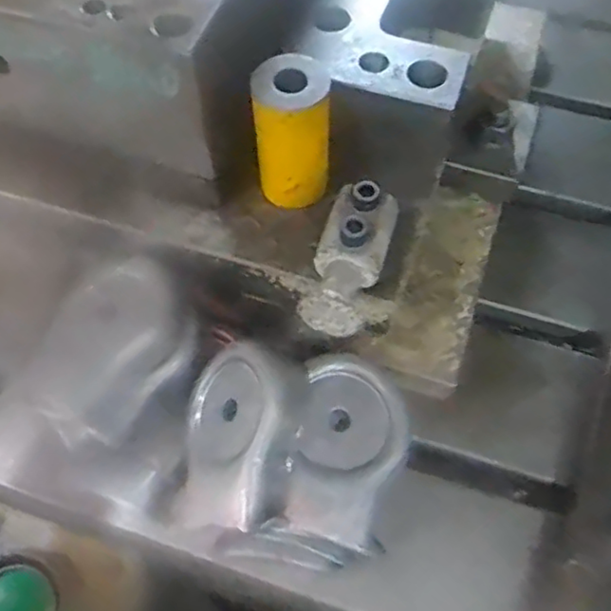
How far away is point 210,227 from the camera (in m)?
0.48

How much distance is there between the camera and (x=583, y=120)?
716 millimetres

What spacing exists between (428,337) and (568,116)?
0.34 m

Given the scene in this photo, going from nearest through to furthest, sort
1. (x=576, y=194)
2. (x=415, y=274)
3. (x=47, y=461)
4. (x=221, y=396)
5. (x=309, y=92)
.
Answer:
(x=309, y=92)
(x=221, y=396)
(x=47, y=461)
(x=415, y=274)
(x=576, y=194)

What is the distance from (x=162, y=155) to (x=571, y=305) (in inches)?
15.00

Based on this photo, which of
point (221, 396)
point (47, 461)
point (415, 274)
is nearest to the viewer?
point (221, 396)

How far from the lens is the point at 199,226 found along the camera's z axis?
1.588 feet

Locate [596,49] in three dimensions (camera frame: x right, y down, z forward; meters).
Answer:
(0.339, -0.298, 0.763)

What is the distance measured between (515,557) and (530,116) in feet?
1.33

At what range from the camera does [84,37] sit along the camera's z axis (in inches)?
15.27

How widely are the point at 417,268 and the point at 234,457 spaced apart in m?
0.25

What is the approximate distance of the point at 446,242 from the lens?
594 mm

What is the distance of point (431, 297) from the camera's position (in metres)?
0.57

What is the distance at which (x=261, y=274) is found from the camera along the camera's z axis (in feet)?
1.55

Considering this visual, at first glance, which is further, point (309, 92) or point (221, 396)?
point (221, 396)

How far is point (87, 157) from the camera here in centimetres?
50.9

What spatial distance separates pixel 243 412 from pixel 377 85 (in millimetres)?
243

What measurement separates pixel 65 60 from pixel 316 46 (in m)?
0.17

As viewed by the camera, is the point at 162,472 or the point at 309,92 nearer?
the point at 309,92

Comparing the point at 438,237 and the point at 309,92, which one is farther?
the point at 438,237

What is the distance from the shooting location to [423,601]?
2.077 ft

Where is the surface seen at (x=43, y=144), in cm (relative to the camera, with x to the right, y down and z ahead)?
(-20.7, -12.7, 51.8)

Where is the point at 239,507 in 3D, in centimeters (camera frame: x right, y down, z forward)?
(-4.1, 12.4, 40.4)
